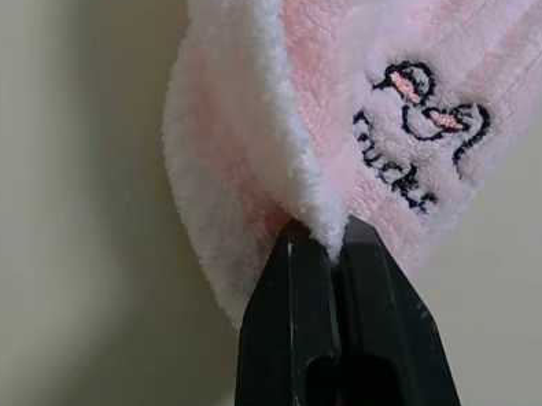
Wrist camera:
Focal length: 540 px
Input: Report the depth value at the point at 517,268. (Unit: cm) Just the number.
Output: 15.2
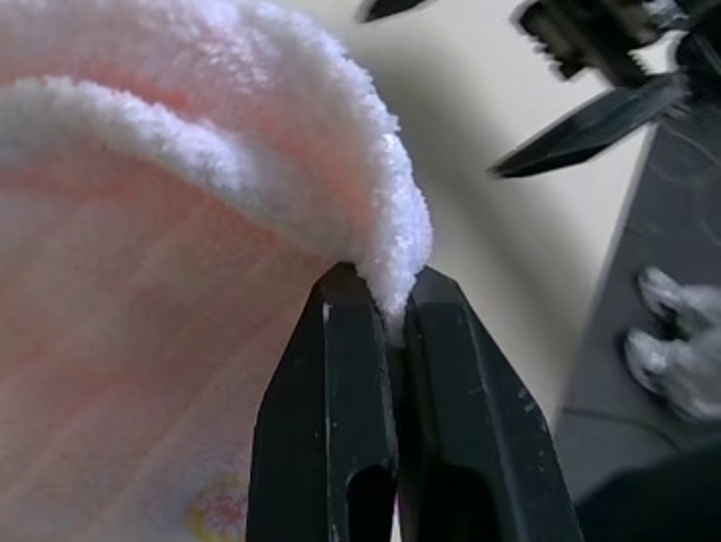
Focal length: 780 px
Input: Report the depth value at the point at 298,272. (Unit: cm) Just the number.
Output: 13.9
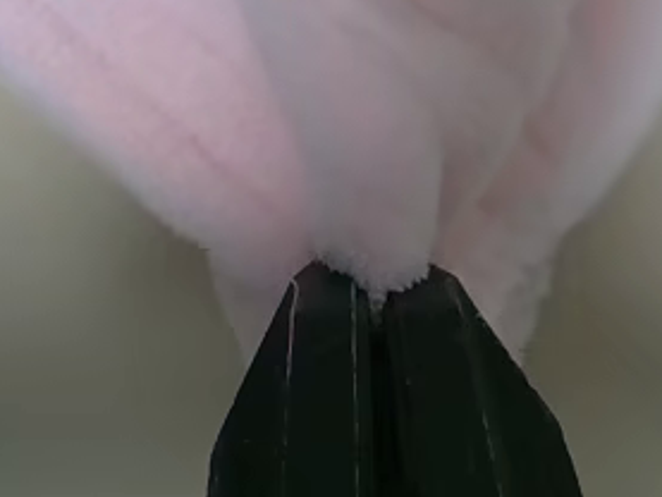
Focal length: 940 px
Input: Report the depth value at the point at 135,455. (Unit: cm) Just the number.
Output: 16.5
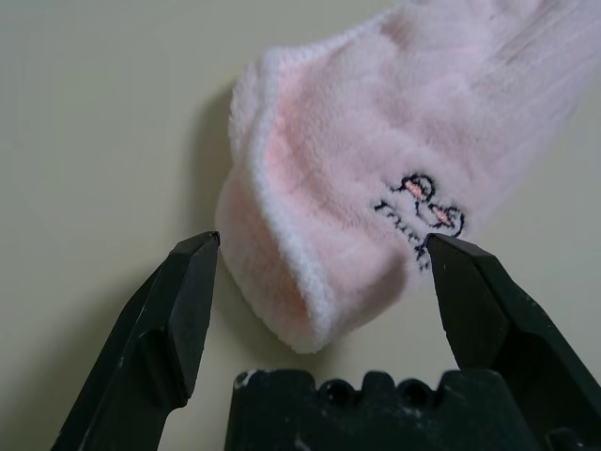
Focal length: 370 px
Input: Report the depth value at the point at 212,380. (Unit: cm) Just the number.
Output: 12.8
